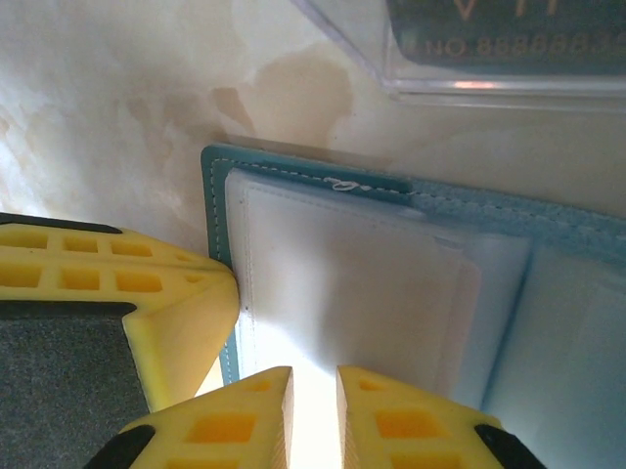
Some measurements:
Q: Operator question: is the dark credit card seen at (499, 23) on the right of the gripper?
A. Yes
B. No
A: A.
